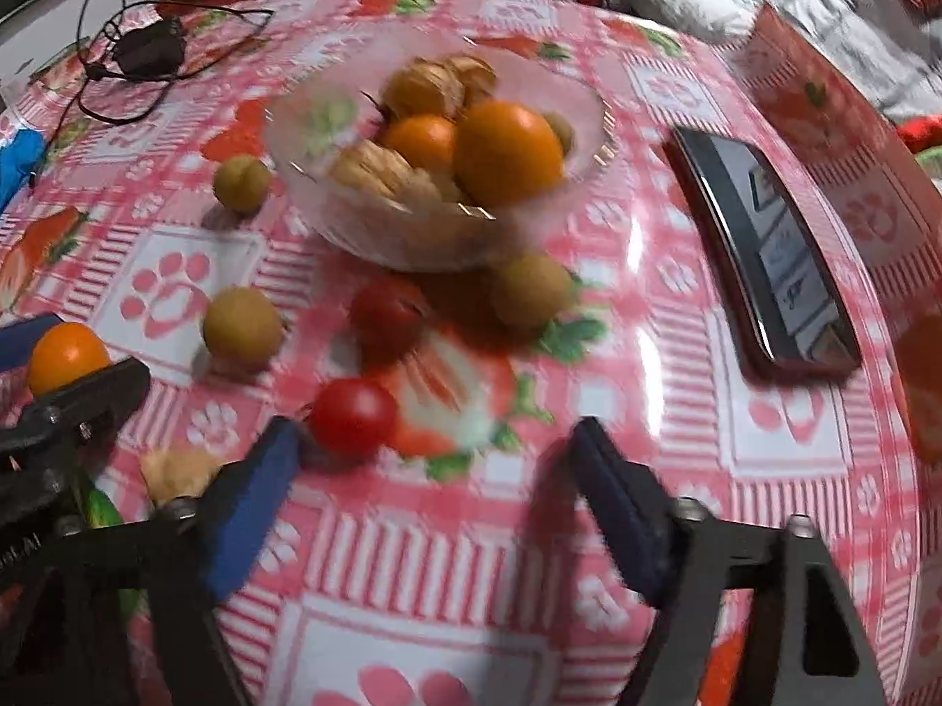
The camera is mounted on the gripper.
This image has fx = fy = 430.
Edge to edge, how wide is the tomato at (353, 417)? Answer in mm.
Answer:
Approximately 23mm.
What's the range from the camera to the black phone? Answer in mm.
Answer:
Approximately 128mm.
From this vantage point, how far off is the tomato at (353, 417)? Answer in mm.
Answer:
Approximately 105mm.
